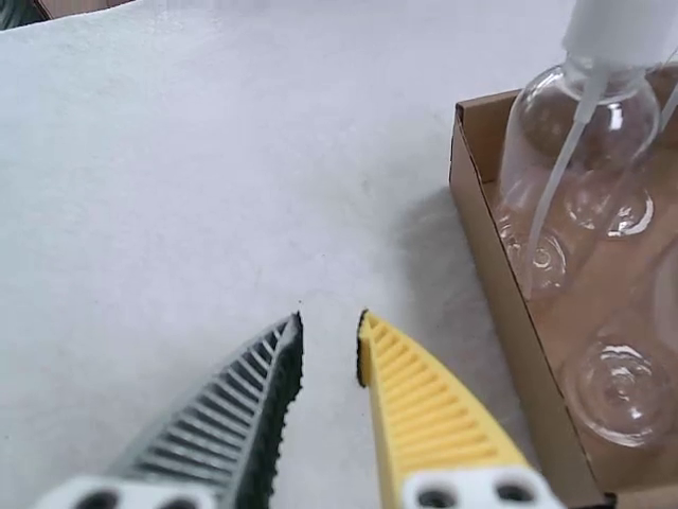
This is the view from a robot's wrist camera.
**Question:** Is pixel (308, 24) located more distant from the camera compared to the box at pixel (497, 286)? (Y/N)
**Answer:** Y

